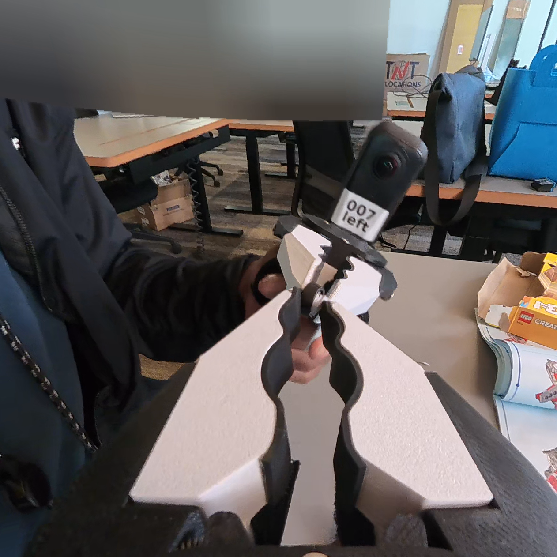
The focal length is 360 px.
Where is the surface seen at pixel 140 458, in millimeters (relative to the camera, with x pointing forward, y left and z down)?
(69, 27, 37)

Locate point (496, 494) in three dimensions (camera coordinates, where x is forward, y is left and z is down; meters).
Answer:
(0.056, -0.040, 0.040)

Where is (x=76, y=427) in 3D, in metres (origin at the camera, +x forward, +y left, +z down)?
(0.275, 0.153, 0.118)

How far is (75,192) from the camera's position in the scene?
321 millimetres

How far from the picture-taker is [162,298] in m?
0.354

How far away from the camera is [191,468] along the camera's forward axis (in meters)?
0.066

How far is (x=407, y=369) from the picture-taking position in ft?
0.295

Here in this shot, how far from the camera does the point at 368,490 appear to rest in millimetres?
63

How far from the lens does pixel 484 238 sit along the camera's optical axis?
1107mm

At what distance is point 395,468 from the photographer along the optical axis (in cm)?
6.2

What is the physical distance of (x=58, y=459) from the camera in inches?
10.29

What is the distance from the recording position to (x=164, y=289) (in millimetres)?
356
